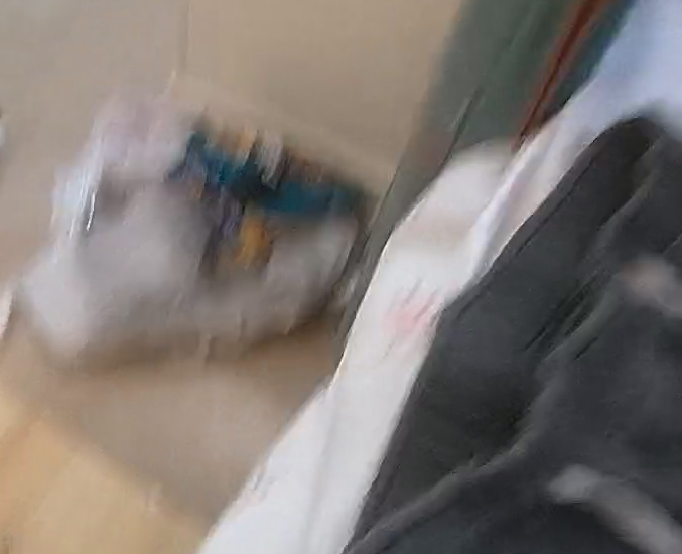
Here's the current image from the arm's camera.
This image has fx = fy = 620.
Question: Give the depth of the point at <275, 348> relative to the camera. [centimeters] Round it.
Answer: Somewhere near 74 cm.

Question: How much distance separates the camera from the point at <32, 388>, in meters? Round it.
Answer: Maybe 0.65 m.

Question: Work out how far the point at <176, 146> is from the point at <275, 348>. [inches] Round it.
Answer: Just about 11 in.

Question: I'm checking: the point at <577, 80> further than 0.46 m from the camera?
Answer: No

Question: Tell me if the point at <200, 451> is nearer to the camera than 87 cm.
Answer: Yes

